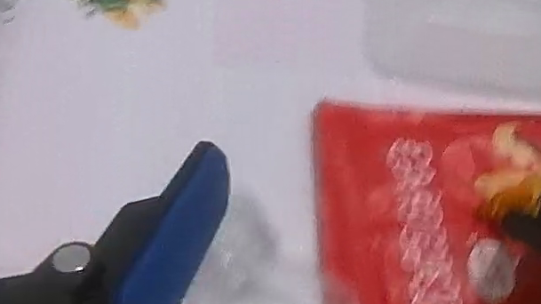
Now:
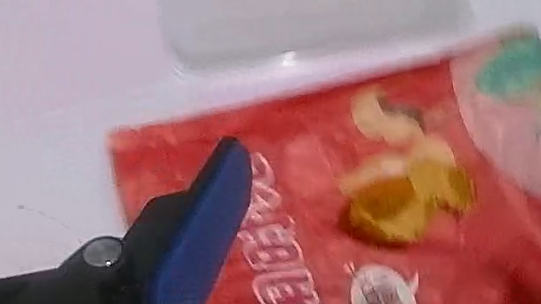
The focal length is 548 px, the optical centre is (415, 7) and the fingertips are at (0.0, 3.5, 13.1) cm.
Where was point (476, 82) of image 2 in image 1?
out of view
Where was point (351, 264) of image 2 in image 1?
[474, 236]
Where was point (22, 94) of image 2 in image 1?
[250, 57]
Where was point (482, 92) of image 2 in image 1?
out of view
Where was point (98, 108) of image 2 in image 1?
[306, 82]
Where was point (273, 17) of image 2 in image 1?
[449, 55]
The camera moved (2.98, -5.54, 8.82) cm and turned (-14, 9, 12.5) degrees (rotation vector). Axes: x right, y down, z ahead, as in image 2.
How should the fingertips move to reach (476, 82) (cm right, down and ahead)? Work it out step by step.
In image 1: out of view, so can't triangulate
Depth ≈ 25.6 cm
Right of the camera = (x - centre x) × depth / focal length = (476 - 415) × 25.6 / 548 = 2.8 cm
Down from the camera = (y - centre y) × depth / focal length = (82 - 7) × 25.6 / 548 = 3.5 cm
Offset = (right, down, depth) - fingertips = (2.8, 3.5, 25.6) - (0.0, 3.5, 13.1) = (2.8, 0.0, 12.5) cm
If I closed now, would that point be between the fingertips? no
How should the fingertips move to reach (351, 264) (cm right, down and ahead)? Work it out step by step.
In image 1: (474, 236)
Lens distortion: noticeable, but triangulation still works here
Corrected for the turn = (474, 236) rotated by (14, -9, -12.5) degrees = (418, 82)
Shift in y = 82 - 264 = -182 px
Pixels from centre = 82 - 7 = 75 px
Depth = (focal length × move down - pixels from centre × move ahead) / shift = (548 × (-5.54) - 75 × 8.82) / (-182) = (-3035.92 - 661.5) / (-182) = -3697.42 / (-182) = 20.3 cm
Right of the camera ≈ -2.6 cm
Down from the camera ≈ 10.4 cm
Offset = (right, down, depth) - fingertips = (-2.6, 10.4, 20.3) - (0.0, 3.5, 13.1) = (-2.6, 6.9, 7.2) cm
If I closed now, would that point be between the fingertips? no
